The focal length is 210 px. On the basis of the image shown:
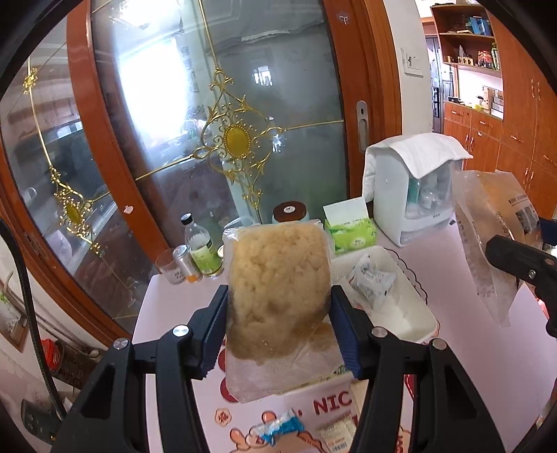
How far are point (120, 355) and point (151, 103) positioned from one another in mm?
555

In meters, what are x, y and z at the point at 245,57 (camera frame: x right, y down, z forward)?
(-0.073, -0.420, 0.370)

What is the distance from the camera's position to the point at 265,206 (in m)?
0.620

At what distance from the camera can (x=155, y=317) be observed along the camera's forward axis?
508mm

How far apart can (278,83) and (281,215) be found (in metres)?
0.339

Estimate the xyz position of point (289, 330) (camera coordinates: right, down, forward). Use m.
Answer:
(0.006, 0.044, 0.092)

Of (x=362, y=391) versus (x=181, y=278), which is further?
(x=181, y=278)

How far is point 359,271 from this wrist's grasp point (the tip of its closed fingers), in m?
0.353

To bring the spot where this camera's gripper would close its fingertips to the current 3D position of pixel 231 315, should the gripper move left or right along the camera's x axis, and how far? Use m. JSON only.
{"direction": "left", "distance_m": 0.022}

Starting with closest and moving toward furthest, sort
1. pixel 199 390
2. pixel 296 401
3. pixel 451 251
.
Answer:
pixel 296 401, pixel 199 390, pixel 451 251

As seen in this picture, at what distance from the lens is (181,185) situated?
52.7 centimetres

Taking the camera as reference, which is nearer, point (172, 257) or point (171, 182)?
point (171, 182)

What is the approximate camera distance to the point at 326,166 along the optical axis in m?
0.584

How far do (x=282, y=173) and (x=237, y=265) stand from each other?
501 mm

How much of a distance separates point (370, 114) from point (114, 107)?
69.2 centimetres

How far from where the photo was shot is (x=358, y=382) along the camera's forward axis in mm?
298

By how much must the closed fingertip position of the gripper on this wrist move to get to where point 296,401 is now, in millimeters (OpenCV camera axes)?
(35, 267, 175)

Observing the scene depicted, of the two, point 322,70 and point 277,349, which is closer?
point 277,349

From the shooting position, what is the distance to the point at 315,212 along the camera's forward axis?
2.195ft

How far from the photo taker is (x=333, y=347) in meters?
0.099

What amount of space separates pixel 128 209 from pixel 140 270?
0.308m

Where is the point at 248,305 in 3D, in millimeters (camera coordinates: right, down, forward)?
(-14, 32, 96)

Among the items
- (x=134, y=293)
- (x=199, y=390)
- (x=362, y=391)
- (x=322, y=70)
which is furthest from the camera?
(x=134, y=293)

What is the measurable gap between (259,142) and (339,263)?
35.2 cm

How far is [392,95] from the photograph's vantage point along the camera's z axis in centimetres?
43.6

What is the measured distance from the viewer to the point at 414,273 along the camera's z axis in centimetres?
46.5

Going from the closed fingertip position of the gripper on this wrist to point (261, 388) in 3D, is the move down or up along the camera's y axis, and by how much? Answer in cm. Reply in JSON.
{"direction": "down", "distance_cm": 5.0}
